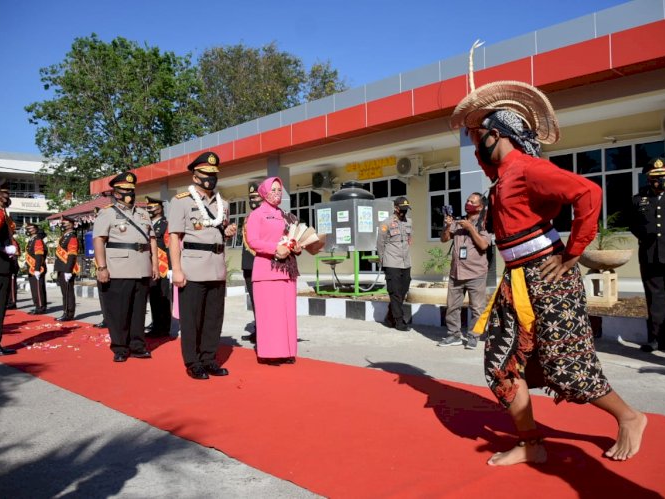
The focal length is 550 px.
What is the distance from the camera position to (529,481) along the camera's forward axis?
2.55 metres

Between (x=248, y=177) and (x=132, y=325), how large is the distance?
11.7 meters

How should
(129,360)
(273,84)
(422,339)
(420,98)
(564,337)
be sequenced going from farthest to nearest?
(273,84)
(420,98)
(422,339)
(129,360)
(564,337)

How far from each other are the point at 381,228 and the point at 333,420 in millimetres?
4669

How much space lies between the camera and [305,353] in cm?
621

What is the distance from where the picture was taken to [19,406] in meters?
4.15

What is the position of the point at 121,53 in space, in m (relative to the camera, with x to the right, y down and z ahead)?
(-10.66, -9.91, 28.05)

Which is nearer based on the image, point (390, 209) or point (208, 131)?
point (390, 209)

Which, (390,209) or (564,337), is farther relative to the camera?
(390,209)

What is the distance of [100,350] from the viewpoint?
259 inches

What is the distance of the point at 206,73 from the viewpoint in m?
33.3

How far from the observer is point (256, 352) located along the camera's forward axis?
237 inches

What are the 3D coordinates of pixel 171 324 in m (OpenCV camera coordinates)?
(-2.53, 1.18, 8.73)

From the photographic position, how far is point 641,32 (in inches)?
304

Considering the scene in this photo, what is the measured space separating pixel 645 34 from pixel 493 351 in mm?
7062

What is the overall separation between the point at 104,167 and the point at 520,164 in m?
28.7

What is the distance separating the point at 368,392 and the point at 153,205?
525 centimetres

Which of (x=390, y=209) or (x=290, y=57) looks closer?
(x=390, y=209)

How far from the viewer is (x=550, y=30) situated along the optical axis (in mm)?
9901

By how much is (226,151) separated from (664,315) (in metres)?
12.9

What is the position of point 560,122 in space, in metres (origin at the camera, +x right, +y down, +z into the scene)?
(4.55, -2.54, 10.93)

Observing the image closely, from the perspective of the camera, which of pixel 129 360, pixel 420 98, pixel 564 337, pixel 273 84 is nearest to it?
pixel 564 337

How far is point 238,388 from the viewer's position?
14.8 ft
